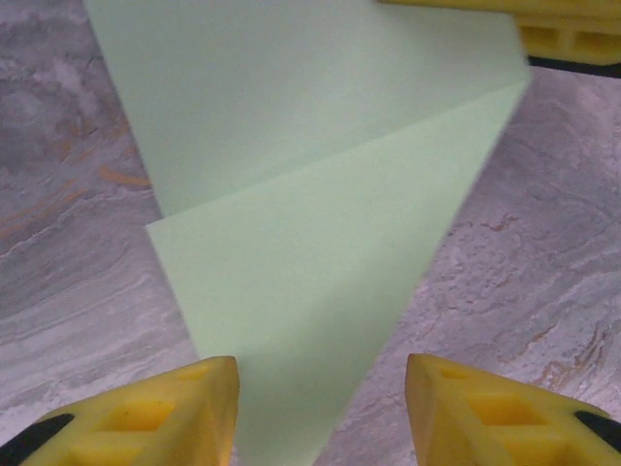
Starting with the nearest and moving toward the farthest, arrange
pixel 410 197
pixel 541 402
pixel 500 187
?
pixel 541 402
pixel 410 197
pixel 500 187

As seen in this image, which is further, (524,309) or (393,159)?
(524,309)

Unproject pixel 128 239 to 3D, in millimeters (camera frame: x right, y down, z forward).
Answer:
(-54, 2, 109)

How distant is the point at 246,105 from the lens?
106 mm

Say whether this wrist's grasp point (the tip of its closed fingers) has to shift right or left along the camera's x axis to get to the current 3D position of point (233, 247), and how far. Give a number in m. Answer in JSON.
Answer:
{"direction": "left", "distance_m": 0.024}

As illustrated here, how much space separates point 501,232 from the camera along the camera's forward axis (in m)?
0.141

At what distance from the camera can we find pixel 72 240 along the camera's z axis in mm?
105

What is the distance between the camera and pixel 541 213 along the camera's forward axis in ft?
0.479

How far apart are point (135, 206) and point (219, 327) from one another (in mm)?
43

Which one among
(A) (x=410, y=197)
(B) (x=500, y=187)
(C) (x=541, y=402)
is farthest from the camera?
(B) (x=500, y=187)

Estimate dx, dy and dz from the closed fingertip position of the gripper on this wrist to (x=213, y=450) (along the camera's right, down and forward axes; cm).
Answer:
(-2.1, 0.8, -1.8)

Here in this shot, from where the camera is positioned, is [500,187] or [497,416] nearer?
[497,416]

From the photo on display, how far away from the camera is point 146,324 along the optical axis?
111 mm

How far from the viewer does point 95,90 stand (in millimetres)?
106

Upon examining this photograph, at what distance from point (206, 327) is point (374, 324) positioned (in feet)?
0.159

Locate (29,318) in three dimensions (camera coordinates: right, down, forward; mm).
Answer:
(-78, 23, 103)

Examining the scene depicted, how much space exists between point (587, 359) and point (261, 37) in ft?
0.562

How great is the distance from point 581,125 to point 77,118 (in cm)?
17.8

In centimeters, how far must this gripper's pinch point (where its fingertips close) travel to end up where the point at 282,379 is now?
1.8

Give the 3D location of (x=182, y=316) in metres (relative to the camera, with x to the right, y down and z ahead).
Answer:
(-0.039, 0.025, 0.113)

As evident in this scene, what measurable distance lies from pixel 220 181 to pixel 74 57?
5.2cm

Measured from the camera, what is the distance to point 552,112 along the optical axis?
14.6 cm

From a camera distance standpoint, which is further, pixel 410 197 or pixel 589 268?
pixel 589 268

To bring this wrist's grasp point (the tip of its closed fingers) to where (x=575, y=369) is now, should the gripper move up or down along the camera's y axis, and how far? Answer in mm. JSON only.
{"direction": "down", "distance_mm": 20}

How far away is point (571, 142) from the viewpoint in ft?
0.488

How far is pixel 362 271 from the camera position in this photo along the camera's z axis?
0.097 meters

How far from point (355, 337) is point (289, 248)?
30mm
